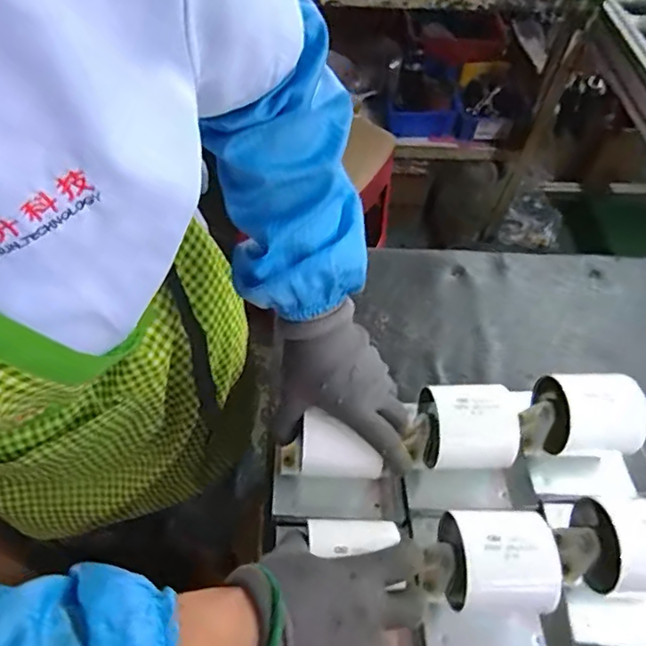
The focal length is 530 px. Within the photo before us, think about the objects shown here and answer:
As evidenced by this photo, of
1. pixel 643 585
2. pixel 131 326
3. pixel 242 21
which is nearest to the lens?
pixel 242 21

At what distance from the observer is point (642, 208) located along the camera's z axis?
1820 mm

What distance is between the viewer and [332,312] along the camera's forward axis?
1.406 feet

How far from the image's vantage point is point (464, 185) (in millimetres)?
2093

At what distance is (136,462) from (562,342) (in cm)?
52.6

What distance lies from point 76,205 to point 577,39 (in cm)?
154.7

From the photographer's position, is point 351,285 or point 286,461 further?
point 286,461

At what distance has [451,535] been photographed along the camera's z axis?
0.439m

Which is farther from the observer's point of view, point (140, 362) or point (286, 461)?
point (286, 461)

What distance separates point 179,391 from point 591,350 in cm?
48.1

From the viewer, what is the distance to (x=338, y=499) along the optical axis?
0.518m

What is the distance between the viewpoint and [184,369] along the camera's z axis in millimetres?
530

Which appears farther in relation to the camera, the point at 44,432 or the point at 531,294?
the point at 531,294

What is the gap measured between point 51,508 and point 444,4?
52.62 inches

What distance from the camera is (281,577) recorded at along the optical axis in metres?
0.334

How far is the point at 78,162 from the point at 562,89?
1752mm

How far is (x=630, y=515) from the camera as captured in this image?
44.7 centimetres

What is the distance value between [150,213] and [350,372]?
0.253 meters

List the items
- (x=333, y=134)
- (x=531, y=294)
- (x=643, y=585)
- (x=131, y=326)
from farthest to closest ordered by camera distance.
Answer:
(x=531, y=294), (x=643, y=585), (x=333, y=134), (x=131, y=326)

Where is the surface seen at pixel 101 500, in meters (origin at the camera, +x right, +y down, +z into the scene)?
(-0.270, 0.215, 0.617)

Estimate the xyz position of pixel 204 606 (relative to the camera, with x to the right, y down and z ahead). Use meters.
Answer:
(-0.073, 0.172, 0.312)

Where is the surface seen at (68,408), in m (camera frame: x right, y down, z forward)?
(-0.235, 0.079, 0.468)

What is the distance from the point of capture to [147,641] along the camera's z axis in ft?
0.899
